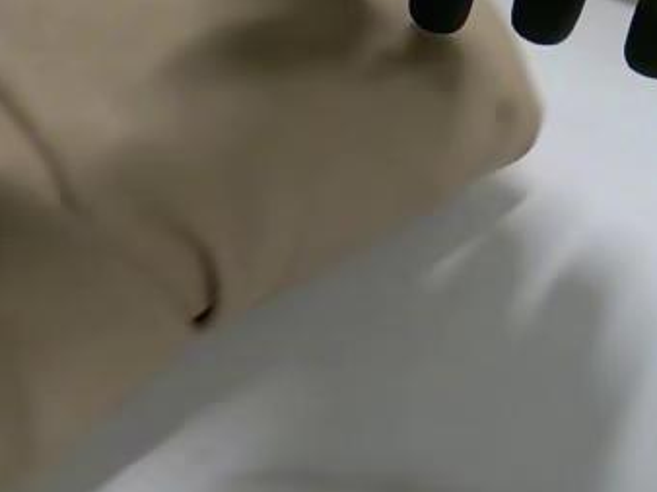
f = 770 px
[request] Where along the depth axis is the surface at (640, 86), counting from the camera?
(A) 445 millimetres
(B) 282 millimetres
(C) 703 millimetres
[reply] (A) 445 millimetres
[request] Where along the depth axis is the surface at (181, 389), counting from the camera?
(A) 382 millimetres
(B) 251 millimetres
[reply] (B) 251 millimetres
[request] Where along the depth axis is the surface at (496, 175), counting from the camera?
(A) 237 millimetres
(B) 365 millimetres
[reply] (B) 365 millimetres
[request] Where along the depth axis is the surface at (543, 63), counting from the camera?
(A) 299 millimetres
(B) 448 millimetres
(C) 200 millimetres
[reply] (B) 448 millimetres
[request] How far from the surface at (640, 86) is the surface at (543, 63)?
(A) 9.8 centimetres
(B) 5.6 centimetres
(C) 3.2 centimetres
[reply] (B) 5.6 centimetres
